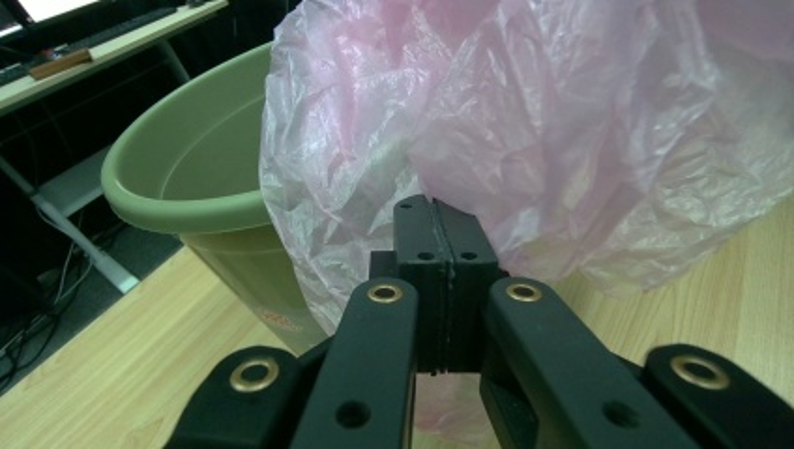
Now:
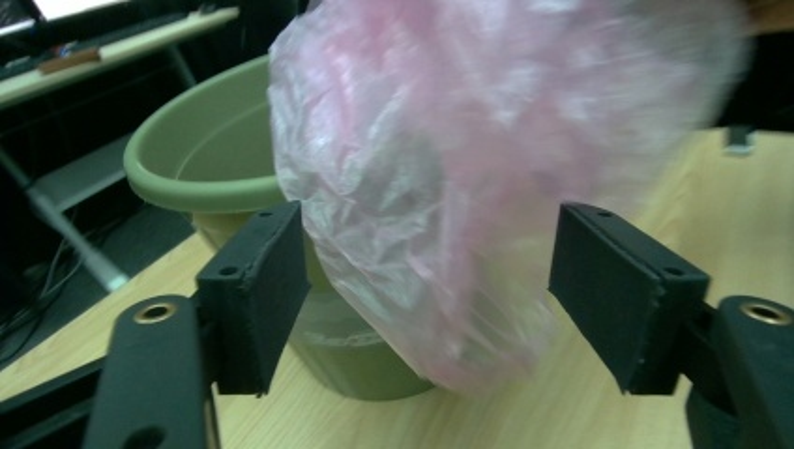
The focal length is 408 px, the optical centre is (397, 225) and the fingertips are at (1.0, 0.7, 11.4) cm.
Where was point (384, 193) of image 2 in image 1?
[378, 212]
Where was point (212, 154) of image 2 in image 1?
[200, 162]
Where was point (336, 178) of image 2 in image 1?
[324, 191]
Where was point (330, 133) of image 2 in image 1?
[326, 137]
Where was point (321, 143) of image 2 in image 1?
[313, 147]
